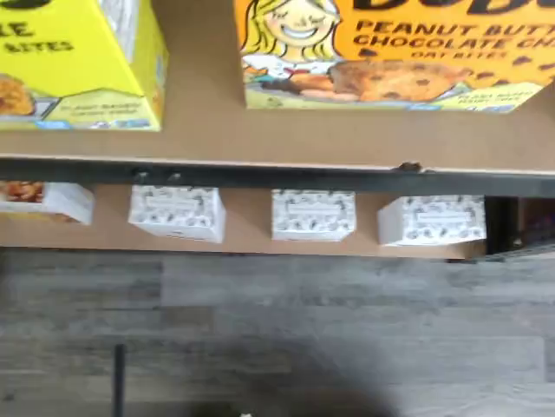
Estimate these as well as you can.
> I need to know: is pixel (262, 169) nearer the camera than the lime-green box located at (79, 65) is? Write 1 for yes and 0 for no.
0
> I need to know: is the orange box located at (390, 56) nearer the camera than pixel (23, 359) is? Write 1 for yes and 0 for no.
1
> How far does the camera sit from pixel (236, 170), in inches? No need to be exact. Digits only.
13
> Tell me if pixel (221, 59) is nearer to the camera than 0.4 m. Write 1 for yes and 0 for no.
1
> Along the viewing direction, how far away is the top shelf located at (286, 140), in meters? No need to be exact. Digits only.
0.31
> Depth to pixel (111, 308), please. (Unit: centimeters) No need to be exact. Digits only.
99
